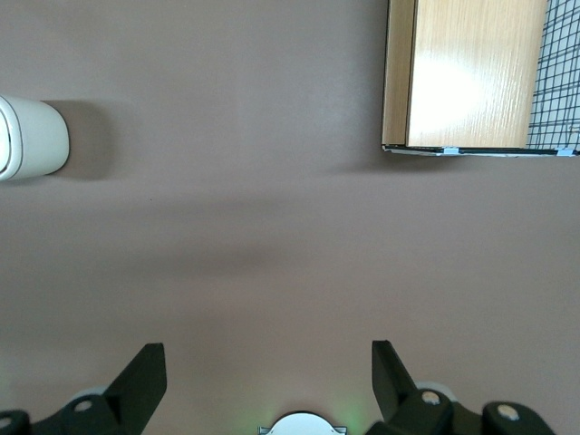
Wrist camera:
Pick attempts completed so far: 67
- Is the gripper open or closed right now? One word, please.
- Open
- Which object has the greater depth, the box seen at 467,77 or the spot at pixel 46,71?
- The spot at pixel 46,71.
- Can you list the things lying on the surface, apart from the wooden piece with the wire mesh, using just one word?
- Cylinder
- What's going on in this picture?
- Two black gripper fingers reach in from the bottom over a plain greyish surface, with a white rounded object at the left edge and a light wooden box-like item with dark grid mesh at the top right.
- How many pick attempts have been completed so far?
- So far, 67 pick attempts have been completed.
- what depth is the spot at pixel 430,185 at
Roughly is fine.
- 62 centimetres.
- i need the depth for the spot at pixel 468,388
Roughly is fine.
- 71 centimetres.
